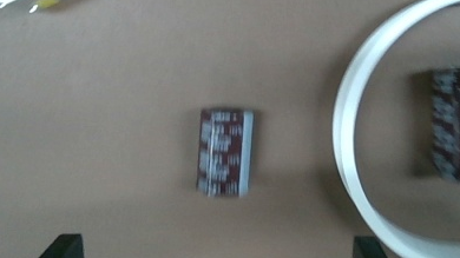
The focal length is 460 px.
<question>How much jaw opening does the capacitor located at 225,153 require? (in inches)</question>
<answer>I'd put it at 1.2 inches.</answer>
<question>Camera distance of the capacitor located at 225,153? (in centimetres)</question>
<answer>Looks like 25.1 centimetres.</answer>
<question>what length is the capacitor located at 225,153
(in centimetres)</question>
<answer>5.0 centimetres or so.</answer>
